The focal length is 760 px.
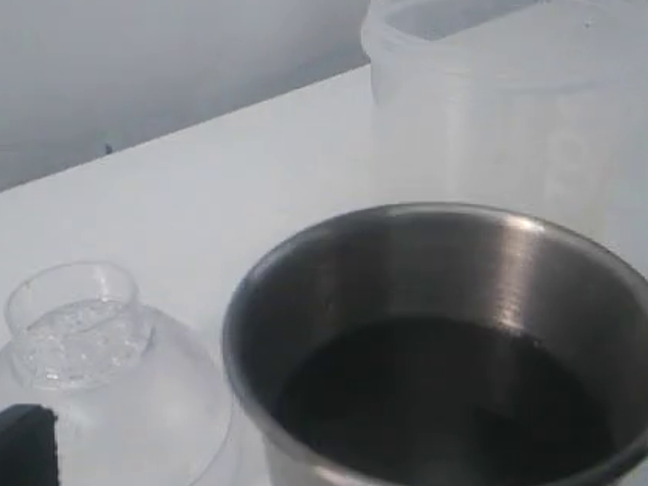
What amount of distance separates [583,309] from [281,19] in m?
0.47

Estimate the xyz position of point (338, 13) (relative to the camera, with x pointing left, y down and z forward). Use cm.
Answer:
(-1.2, -18.8, 62.9)

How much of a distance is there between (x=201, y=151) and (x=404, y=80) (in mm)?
262

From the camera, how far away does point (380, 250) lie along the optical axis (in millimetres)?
187

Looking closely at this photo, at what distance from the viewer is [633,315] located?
0.16 meters

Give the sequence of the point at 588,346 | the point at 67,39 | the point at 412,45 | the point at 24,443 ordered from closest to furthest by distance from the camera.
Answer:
the point at 24,443, the point at 588,346, the point at 412,45, the point at 67,39

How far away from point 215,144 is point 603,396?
0.37m

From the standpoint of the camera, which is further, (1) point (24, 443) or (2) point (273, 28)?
(2) point (273, 28)

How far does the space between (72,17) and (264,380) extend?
393 millimetres

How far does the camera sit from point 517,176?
25.9cm

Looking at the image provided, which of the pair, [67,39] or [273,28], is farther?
[273,28]

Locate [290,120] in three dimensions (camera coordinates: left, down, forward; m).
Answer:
(0.023, -0.084, 0.526)

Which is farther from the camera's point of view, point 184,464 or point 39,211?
point 39,211

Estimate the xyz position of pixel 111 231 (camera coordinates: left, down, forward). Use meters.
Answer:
(0.113, -0.006, 0.412)

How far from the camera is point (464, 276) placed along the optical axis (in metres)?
0.19

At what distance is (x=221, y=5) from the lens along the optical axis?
1.818 feet

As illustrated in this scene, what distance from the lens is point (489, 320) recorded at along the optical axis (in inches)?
7.41

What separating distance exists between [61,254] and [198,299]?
8.5cm

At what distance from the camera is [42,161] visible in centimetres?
51.5

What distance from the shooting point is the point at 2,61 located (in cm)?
47.1

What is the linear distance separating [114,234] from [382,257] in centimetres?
25.4

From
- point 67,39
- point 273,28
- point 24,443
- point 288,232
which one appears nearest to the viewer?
point 24,443

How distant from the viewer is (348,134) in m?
0.50
